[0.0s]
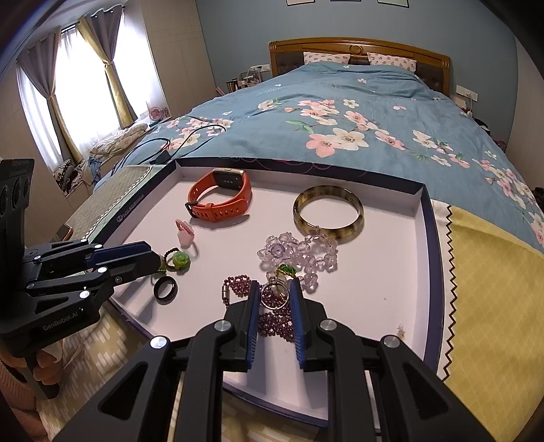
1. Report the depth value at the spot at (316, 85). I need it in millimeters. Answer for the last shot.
Approx. 821 mm.
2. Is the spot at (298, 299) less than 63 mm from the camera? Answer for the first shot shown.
No.
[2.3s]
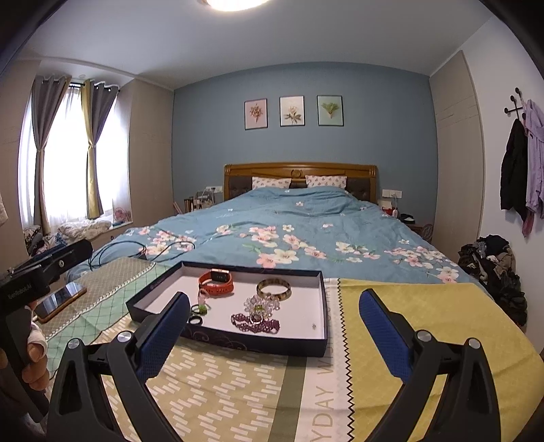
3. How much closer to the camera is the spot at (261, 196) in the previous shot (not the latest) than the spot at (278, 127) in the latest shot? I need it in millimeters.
2037 mm.
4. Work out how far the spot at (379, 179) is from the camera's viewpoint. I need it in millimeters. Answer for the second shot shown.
Approx. 2115 mm.
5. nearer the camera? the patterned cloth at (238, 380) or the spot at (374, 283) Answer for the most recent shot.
The patterned cloth at (238, 380).
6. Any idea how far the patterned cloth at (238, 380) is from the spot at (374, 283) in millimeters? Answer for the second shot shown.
Approx. 306 mm.
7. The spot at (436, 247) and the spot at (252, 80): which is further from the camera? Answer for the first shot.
The spot at (252, 80).
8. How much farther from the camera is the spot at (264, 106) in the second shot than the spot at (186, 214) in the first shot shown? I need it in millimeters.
1998 mm.
